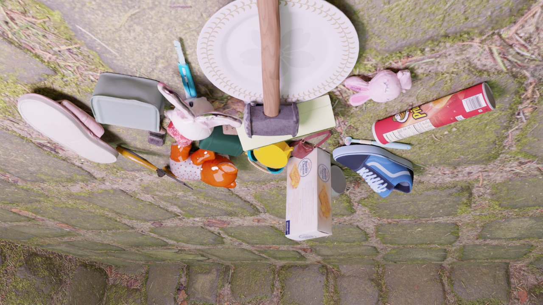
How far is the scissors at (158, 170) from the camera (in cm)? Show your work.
Opposite edges: (117, 146), (192, 189)
True span parallel to the image plane ≈ 22.5 cm
Span in the image = √((192 - 117)² + (189 - 146)²) = 86 px
Focal length ≈ 390 px
Depth = focal length × true span / span in the image = 390 × 22.5 / 86 = 102.0 cm
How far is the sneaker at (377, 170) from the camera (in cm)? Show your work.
Opposite edges: (333, 150), (412, 186)
True span parallel to the image plane ≈ 21.1 cm
Span in the image = √((412 - 333)² + (186 - 150)²) = 87 px
Depth = focal length × true span / span in the image = 390 × 21.1 / 87 = 94.6 cm
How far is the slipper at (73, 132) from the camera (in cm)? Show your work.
Opposite edges: (20, 96), (118, 155)
True span parallel to the image plane ≈ 25.1 cm
Span in the image = √((118 - 20)² + (155 - 96)²) = 114 px
Depth = focal length × true span / span in the image = 390 × 25.1 / 114 = 85.9 cm
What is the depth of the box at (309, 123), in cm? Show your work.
Opposite edges: (239, 139), (332, 110)
True span parallel to the image plane ≈ 19.1 cm
Span in the image = √((332 - 239)² + (139 - 110)²) = 97 px
Depth = focal length × true span / span in the image = 390 × 19.1 / 97 = 76.8 cm
